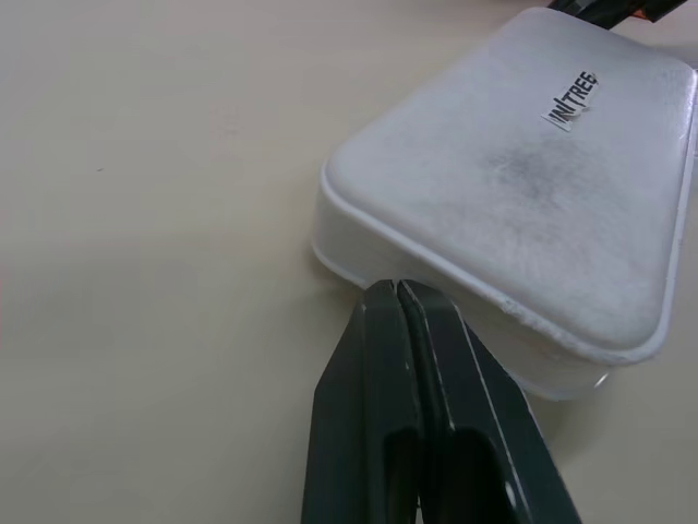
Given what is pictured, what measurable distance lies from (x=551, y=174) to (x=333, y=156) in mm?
59

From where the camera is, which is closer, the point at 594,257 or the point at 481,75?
the point at 594,257

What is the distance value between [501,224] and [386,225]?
0.026 m

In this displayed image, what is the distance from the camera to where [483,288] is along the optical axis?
8.9 centimetres

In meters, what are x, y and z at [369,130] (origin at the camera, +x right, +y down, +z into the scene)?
(0.005, -0.036, 0.116)

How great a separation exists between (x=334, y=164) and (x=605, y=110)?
0.102 meters

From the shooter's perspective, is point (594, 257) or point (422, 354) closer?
point (422, 354)

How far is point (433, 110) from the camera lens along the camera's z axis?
12.6cm

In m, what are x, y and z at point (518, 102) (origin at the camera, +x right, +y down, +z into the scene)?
(0.054, -0.052, 0.136)

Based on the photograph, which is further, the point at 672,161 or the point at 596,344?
the point at 672,161

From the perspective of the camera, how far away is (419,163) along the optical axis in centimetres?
10.9

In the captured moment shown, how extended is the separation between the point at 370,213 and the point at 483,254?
27mm

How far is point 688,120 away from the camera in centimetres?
15.3

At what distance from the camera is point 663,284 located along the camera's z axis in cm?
9.7

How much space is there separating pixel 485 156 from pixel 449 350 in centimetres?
6.9

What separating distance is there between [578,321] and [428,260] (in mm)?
32

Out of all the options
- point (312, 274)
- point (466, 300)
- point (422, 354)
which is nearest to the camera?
point (422, 354)

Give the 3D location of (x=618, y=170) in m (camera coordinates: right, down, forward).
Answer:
(0.078, -0.027, 0.123)

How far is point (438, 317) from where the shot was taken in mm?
73

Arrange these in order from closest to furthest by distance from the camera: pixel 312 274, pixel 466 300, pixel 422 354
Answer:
1. pixel 422 354
2. pixel 466 300
3. pixel 312 274

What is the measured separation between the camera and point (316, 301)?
0.121 meters

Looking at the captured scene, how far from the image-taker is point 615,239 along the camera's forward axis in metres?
0.103

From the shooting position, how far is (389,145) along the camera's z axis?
0.368ft
